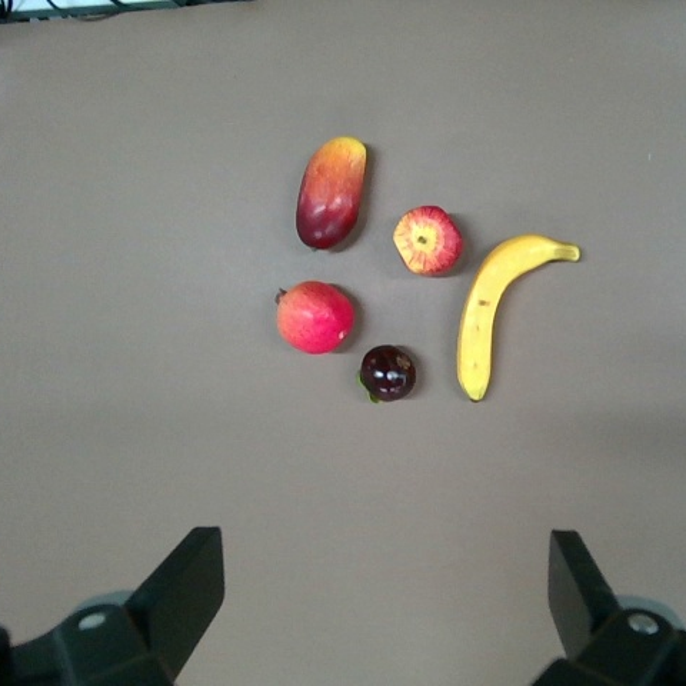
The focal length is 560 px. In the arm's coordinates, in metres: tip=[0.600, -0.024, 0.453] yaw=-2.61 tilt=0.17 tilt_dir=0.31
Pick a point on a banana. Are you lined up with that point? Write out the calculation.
Banana: at (516, 256)
Going straight down, the gripper lands at: (479, 386)
Gap right in the picture ≈ 0.041 m
Gap up in the picture ≈ 0.133 m
Picture right, in the arm's axes = (cos(yaw), sin(yaw)) = (cos(-2.61), sin(-2.61)) = (-0.862, -0.507)
Picture up, in the arm's axes = (-sin(yaw), cos(yaw)) = (0.507, -0.862)
Move = gap right * picture right + gap up * picture up = 0.041 * (-0.862, -0.507) + 0.133 * (0.507, -0.862) = (0.032, -0.135) m
Target = tip + move = (0.600, -0.024) + (0.032, -0.135) = (0.632, -0.159) m
Length of the move = sqrt(0.032^2 + (-0.135)^2) = 0.139 m
Lined up (within 0.02 m)? 0.139 >= 0.02, so no
